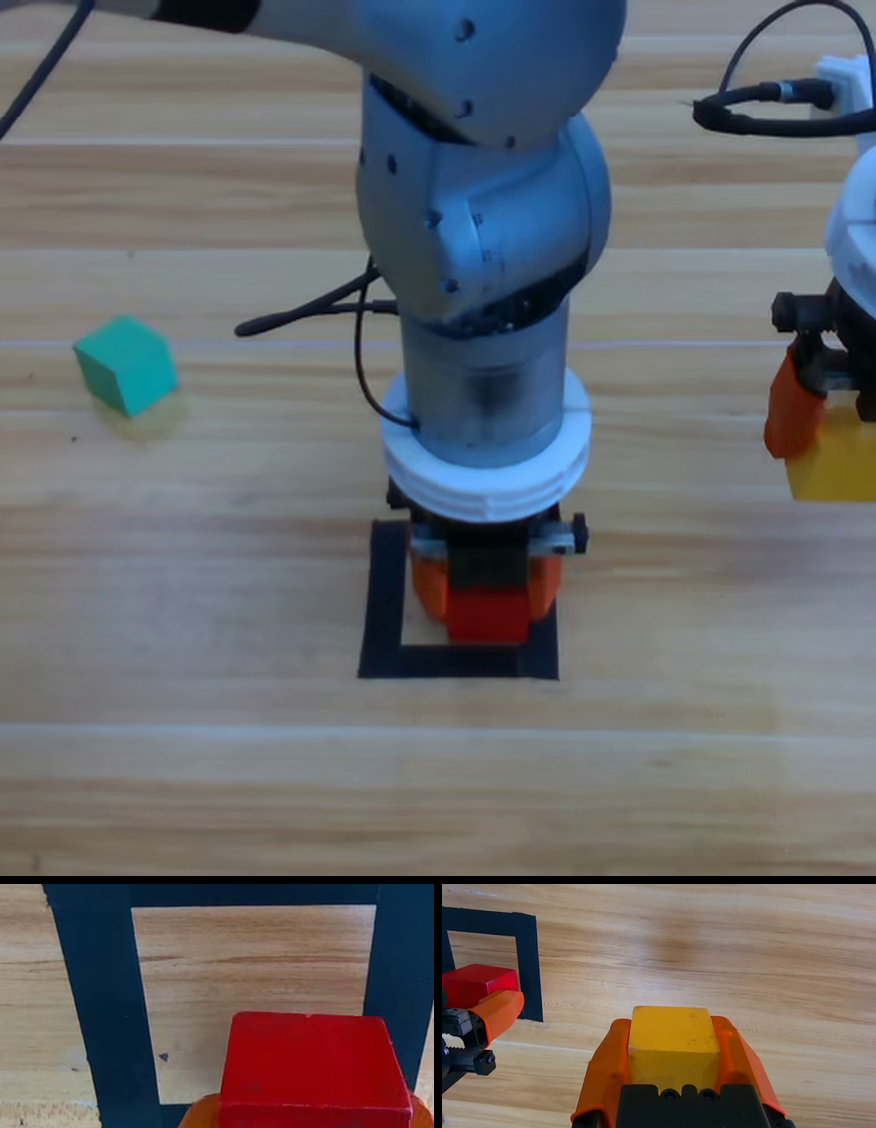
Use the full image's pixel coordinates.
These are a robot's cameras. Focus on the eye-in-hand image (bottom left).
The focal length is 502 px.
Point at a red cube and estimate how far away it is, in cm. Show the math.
Position in the image: (305, 1122)
Endpoints: (218, 1119), (407, 1126)
Span in pixels = √((407 - 218)² + (1126 - 1119)²) = 189 px
Actual span ≈ 4.0 cm
Distance = focal length × actual span / span in pixels = 502 × 4.0 / 189 = 10.6 cm
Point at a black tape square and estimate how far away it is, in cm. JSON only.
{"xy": [101, 1000], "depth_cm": 14.0}
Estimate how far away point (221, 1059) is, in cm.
15.2
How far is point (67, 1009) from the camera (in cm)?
14.1
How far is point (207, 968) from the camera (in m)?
0.14
